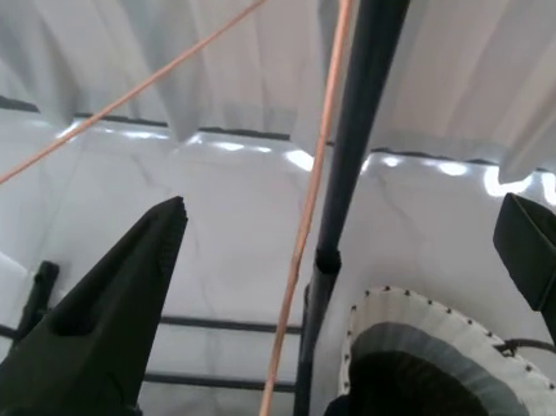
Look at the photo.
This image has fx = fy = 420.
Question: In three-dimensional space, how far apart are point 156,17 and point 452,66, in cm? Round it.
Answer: 73 cm

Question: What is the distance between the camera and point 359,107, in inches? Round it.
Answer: 10 in

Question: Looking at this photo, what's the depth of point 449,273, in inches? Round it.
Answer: 45 in

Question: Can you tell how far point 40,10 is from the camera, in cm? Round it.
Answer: 111 cm

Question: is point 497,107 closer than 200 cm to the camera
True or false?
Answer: True

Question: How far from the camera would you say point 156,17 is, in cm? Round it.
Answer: 104 cm

